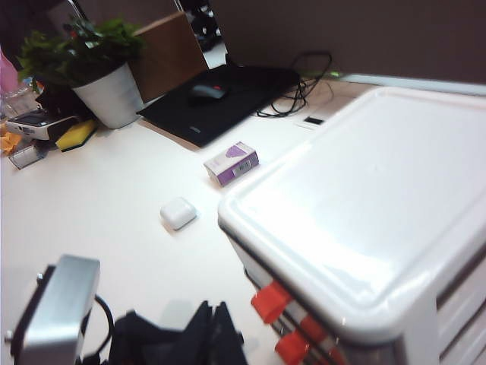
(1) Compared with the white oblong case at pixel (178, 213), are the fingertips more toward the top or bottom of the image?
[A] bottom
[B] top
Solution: A
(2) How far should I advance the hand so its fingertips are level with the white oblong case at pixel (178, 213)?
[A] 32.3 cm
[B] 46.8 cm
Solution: A
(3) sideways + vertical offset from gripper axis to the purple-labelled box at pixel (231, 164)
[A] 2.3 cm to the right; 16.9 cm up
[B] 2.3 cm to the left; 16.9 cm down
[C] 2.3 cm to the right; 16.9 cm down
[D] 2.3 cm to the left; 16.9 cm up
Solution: B
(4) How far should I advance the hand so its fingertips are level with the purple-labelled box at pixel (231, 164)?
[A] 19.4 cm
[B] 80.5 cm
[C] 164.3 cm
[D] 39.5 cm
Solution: D
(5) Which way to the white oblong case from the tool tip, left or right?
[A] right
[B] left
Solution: B
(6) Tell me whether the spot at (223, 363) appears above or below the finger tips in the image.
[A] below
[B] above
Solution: A
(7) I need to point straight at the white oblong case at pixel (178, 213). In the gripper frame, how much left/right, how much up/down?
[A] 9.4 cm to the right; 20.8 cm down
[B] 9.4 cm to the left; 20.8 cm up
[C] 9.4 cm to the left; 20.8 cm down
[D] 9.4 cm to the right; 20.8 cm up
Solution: C
